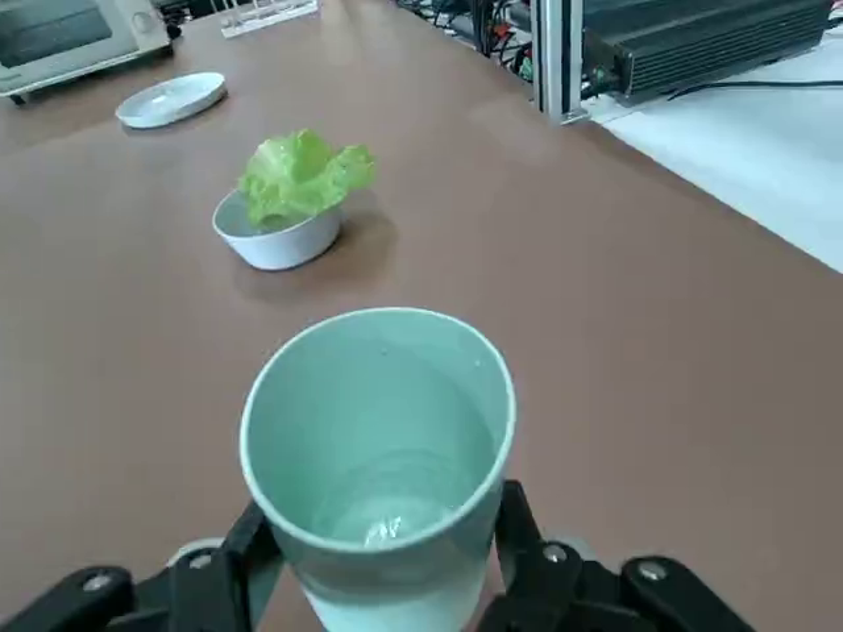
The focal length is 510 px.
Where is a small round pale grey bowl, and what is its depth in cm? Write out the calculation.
Location: (285, 249)
Edges: (213, 223), (330, 243)
Span in the image = √((330 − 213)² + (243 − 223)²) = 119 px
Physical span ≈ 10.6 cm
Distance from the camera = focal length × physical span ÷ span in the image = 510 × 10.6 ÷ 119 = 45.4 cm
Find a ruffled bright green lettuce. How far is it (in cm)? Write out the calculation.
Location: (294, 178)
Edges: (243, 193), (369, 153)
Span in the image = √((369 − 243)² + (193 − 153)²) = 132 px
Physical span ≈ 13.2 cm
Distance from the camera = focal length × physical span ÷ span in the image = 510 × 13.2 ÷ 132 = 51.0 cm
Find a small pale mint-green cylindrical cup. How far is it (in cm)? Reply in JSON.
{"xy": [378, 427], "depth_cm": 16.8}
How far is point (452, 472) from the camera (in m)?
0.171
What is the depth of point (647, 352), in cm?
33.1
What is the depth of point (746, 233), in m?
0.393
